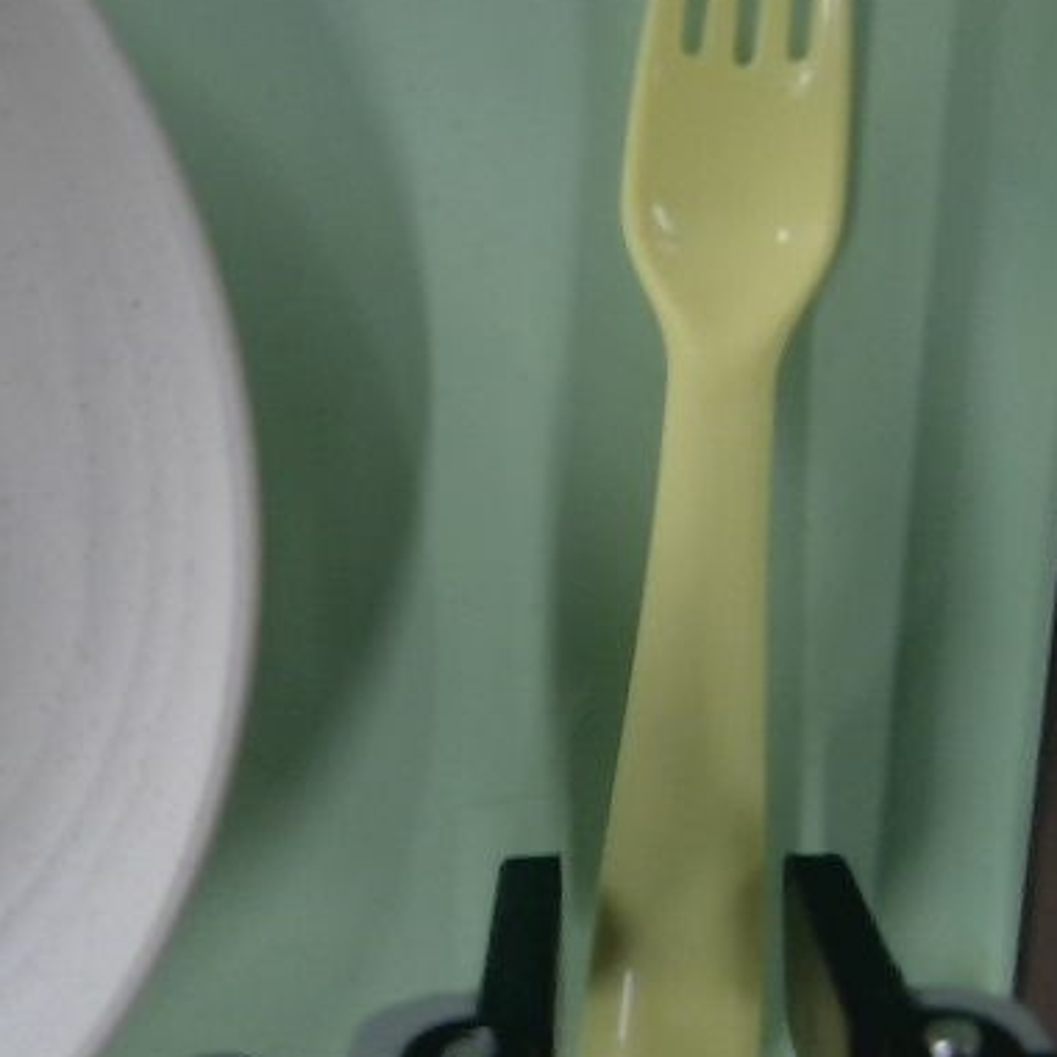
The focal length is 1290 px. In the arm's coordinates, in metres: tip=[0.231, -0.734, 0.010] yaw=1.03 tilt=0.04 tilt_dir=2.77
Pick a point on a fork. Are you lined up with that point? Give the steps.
Fork: pixel (744, 115)
Where the gripper would land: (674, 939)
Gap right in the image ~ 0.010 m
Gap up in the image ~ 0.100 m
Image right, in the arm's axes = (cos(yaw), sin(yaw)) = (cos(1.03), sin(1.03)) = (0.515, 0.857)
Image up, in the arm's axes = (-sin(yaw), cos(yaw)) = (-0.857, 0.515)
Move = gap right * image right + gap up * image up = 0.010 * (0.515, 0.857) + 0.100 * (-0.857, 0.515) = (-0.081, 0.060) m
New position = tip + move = (0.231, -0.734) + (-0.081, 0.060) = (0.150, -0.674) m
Distance to move = sqrt((-0.081)**2 + 0.060**2) = 0.101 m
Lined up (within 0.02 m)? 0.101 >= 0.02, so no
